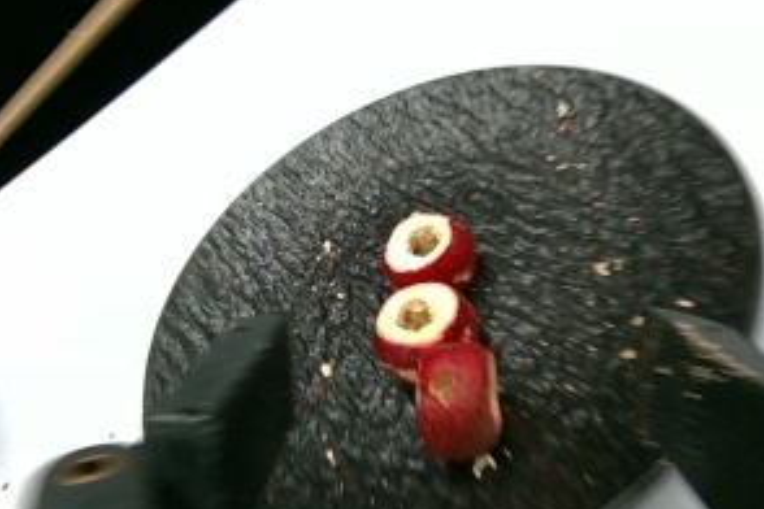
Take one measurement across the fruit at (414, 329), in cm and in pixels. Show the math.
Real span ≈ 3.1 cm
Endpoints: (377, 354), (463, 297)
Apparent span = √((463 - 377)² + (354 - 297)²) = 103 px
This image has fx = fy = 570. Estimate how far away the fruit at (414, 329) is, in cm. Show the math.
Distance from the camera = focal length · real span / apparent span = 570 · 3.1 / 103 = 17.2 cm
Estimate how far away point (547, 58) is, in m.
0.271
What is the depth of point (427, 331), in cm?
16.2
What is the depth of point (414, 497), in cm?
14.8
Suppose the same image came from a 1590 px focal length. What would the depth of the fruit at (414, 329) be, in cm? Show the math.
Distance from the camera = focal length · real span / apparent span = 1590 · 3.1 / 103 = 47.9 cm
